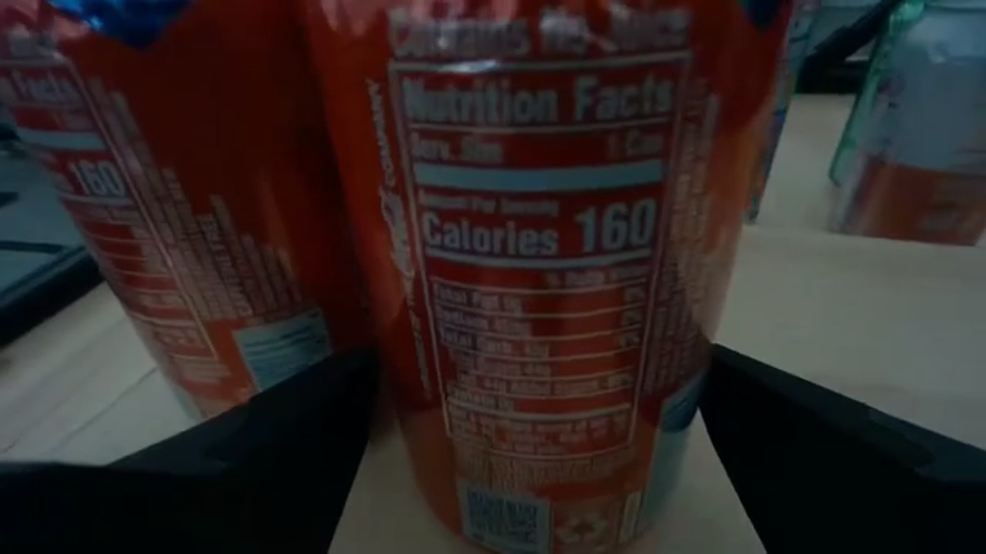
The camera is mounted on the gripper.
| camera-to-red Zero can located at (546,123) distance | 5.0 cm. |
